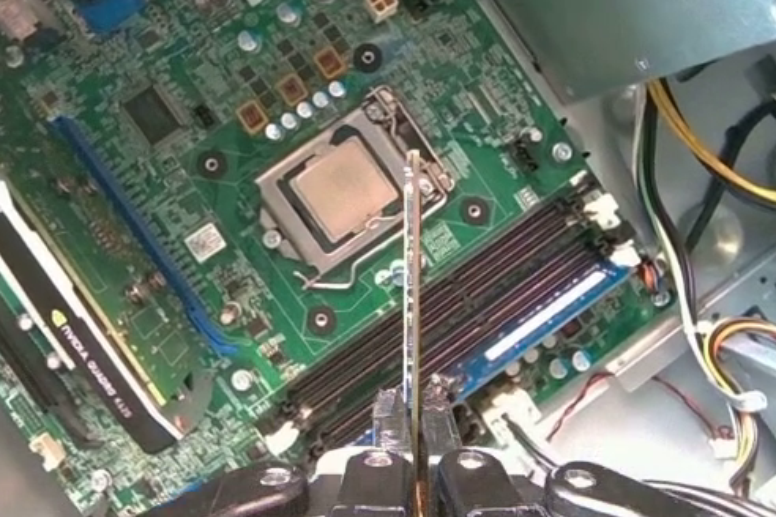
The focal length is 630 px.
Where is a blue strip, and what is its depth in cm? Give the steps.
Location: (65, 125)
Edges: (59, 117), (227, 355)
Size in pixels = sqrt((227 - 59)^2 + (355 - 117)^2) = 291 px
Actual size: about 11.2 cm
Depth = focal length * actual size / size in pixels = 630 * 11.2 / 291 = 24.2 cm
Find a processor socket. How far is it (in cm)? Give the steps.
Location: (335, 194)
Edges: (279, 249), (425, 139)
Size in pixels = sqrt((425 - 279)^2 + (249 - 139)^2) = 183 px
Actual size: about 7.3 cm
Depth = focal length * actual size / size in pixels = 630 * 7.3 / 183 = 25.1 cm
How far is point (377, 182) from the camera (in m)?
0.246
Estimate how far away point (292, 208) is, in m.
0.245
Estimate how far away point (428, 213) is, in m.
0.249
